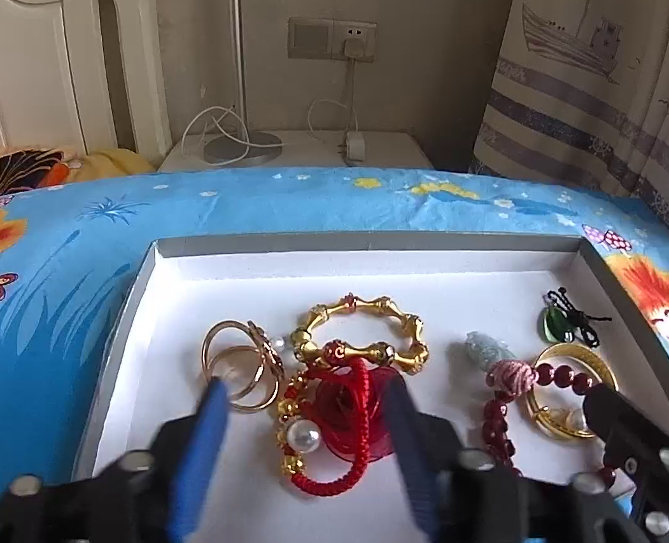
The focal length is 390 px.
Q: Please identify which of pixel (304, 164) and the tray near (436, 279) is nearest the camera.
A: The tray near (436, 279).
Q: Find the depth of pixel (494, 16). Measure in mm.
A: 677 mm.
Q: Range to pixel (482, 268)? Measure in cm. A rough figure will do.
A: 25 cm.
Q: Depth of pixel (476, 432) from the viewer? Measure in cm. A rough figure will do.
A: 17 cm.
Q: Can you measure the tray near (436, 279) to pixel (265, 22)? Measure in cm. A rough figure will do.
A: 69 cm.
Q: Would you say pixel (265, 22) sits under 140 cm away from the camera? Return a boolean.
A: True
